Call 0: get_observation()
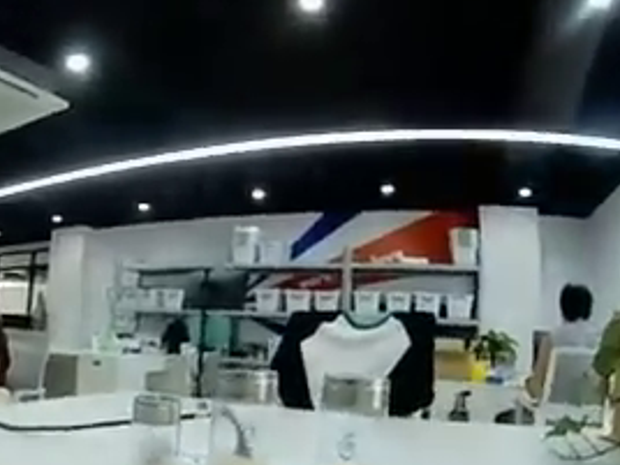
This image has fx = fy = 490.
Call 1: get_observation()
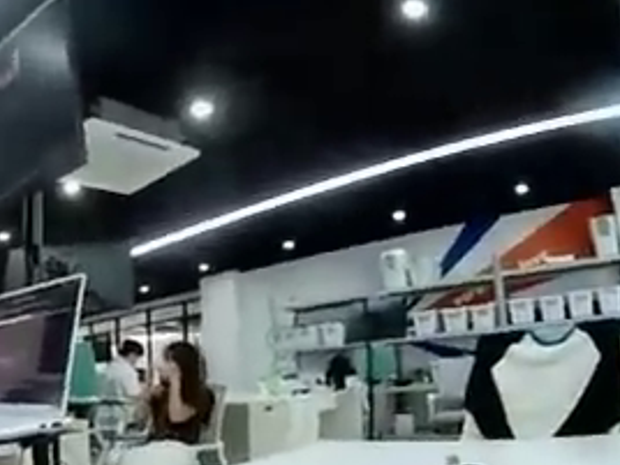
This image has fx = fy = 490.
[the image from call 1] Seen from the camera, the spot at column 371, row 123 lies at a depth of 4.03 metres.
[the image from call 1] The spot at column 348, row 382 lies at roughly 5.31 metres from the camera.
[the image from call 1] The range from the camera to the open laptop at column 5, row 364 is 0.72 metres.
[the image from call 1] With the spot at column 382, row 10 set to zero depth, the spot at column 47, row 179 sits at -2.10 metres.
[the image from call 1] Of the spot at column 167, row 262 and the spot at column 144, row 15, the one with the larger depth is the spot at column 167, row 262.
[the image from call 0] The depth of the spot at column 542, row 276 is 4.93 metres.
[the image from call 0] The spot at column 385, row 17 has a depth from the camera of 3.00 metres.
